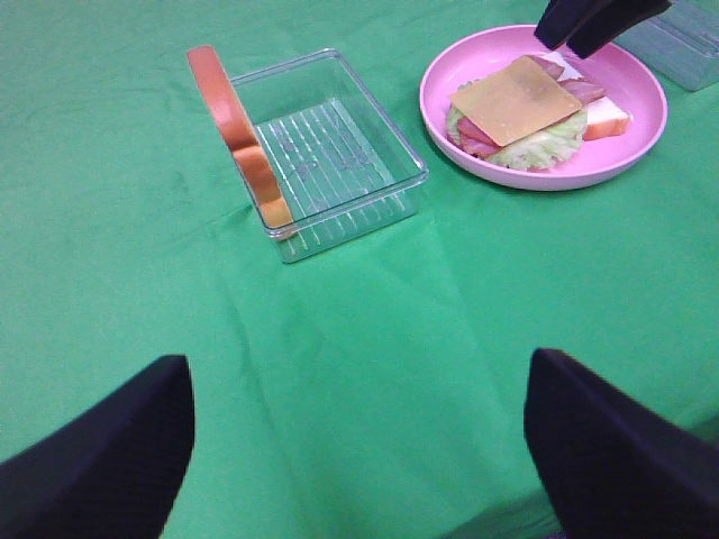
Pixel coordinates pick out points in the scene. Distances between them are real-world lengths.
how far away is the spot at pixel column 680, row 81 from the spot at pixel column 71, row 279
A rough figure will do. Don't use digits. five hundred seventy-four millimetres
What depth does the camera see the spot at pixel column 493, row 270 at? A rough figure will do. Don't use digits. four hundred twenty-one millimetres
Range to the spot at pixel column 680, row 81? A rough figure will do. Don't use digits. five hundred thirty-six millimetres
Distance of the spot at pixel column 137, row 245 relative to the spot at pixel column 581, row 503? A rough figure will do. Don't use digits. four hundred twenty-seven millimetres
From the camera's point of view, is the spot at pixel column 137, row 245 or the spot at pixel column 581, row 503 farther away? the spot at pixel column 137, row 245
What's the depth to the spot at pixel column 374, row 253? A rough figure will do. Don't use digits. four hundred thirty-eight millimetres
